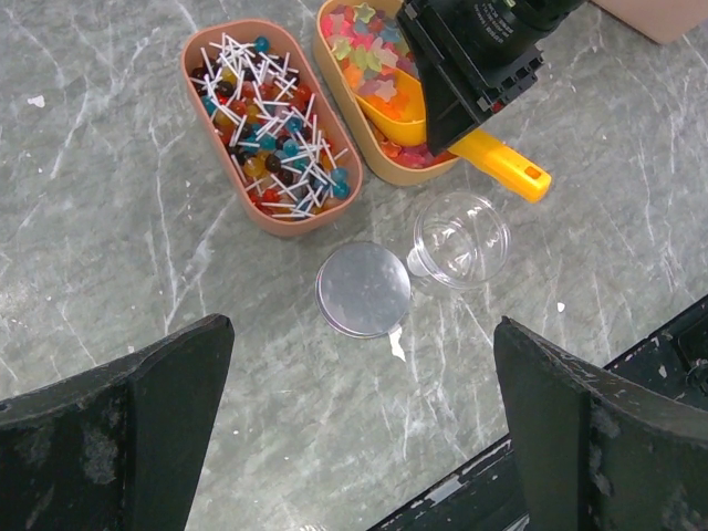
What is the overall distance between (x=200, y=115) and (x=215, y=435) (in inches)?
10.18

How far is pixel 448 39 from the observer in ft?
1.059

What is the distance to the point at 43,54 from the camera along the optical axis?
41.8 cm

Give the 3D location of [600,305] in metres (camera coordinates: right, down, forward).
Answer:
(0.254, 0.041, 0.477)

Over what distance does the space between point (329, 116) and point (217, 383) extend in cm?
32.8

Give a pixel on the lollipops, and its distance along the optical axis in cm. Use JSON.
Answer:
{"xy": [267, 111], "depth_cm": 42.8}

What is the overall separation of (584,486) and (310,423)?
13.01 inches

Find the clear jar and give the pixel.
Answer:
(460,238)

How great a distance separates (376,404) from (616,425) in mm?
348

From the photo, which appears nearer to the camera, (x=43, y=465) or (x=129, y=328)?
(x=43, y=465)

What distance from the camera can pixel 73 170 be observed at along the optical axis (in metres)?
0.400

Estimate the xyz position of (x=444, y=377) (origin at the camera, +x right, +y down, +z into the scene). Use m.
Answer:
(0.081, 0.100, 0.423)

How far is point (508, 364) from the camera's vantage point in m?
0.129

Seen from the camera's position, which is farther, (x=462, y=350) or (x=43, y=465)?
(x=462, y=350)

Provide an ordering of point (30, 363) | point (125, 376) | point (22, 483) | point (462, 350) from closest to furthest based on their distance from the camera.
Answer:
1. point (22, 483)
2. point (125, 376)
3. point (30, 363)
4. point (462, 350)

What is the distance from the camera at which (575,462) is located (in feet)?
0.277

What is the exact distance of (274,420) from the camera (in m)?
0.385

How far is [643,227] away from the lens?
1.691ft

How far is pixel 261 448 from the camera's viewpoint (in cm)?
37.7
